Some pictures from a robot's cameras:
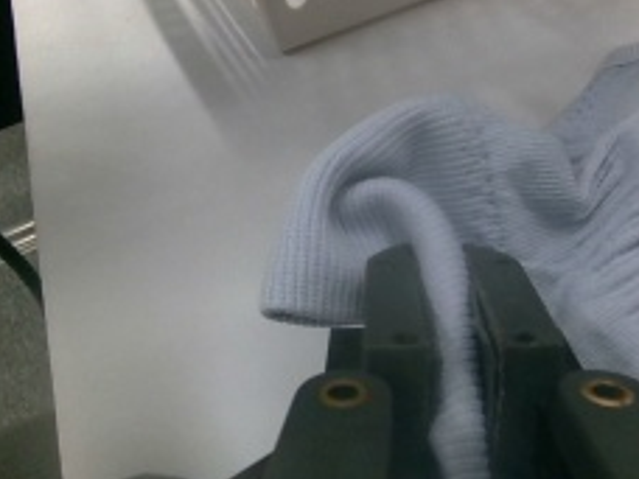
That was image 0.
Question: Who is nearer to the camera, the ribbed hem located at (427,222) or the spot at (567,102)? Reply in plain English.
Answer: The nearer one is the ribbed hem located at (427,222).

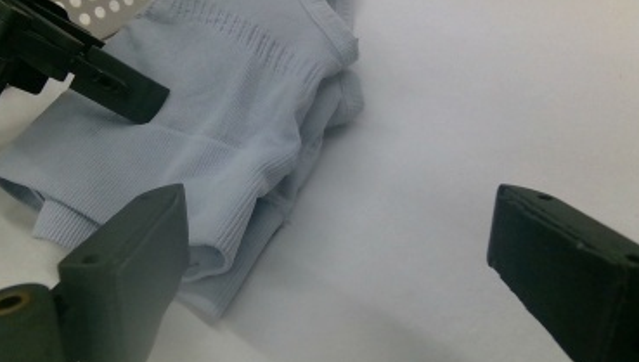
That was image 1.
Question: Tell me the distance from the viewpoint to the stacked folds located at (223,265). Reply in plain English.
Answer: 12.9 centimeters or so.

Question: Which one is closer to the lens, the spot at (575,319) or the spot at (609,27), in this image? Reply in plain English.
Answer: The spot at (575,319) is nearer the lens.

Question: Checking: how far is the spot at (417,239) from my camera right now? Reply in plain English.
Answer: It's roughly 16.4 centimeters from the lens.

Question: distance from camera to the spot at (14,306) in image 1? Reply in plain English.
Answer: Roughly 5.7 centimeters from the viewpoint.

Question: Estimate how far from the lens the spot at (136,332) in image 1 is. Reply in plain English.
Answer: 6.8 centimeters.

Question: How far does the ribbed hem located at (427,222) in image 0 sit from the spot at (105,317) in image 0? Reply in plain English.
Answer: Estimated: 11.0 centimeters.

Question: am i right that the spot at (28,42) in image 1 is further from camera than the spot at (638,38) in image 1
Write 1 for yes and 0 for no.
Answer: 0

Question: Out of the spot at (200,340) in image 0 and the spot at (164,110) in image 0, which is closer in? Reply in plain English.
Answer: Closer: the spot at (200,340) in image 0

